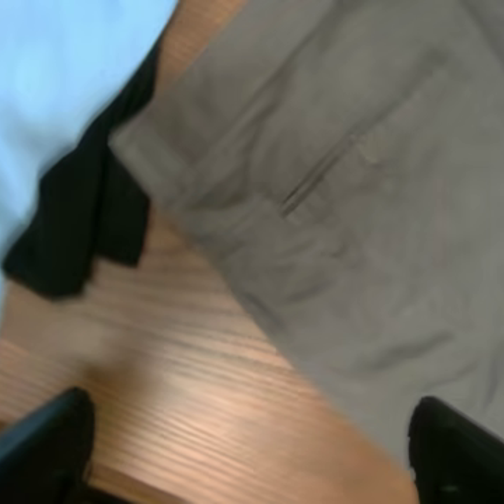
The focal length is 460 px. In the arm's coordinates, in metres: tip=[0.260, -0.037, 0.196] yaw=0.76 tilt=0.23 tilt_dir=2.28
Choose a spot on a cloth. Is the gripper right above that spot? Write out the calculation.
Cloth: at (416, 158)
Where the gripper would land: (250, 235)
Error right in the image ≈ 0.102 m
Error up in the image ≈ 0.049 m
Image right, in the arm's axes = (cos(yaw), sin(yaw)) = (cos(0.76), sin(0.76)) = (0.725, 0.689)
Image up, in the arm's axes = (-sin(yaw), cos(yaw)) = (-0.689, 0.725)
Move = error right · image right + error up · image up = 0.102 · (0.725, 0.689) + 0.049 · (-0.689, 0.725) = (0.040, 0.106) m
Target = tip + move = (0.260, -0.037) + (0.040, 0.106) = (0.300, 0.069) m
Length of the move = √(0.040² + 0.106²) = 0.113 m
Lined up (within 0.02 m)? 0.113 ≥ 0.02, so no
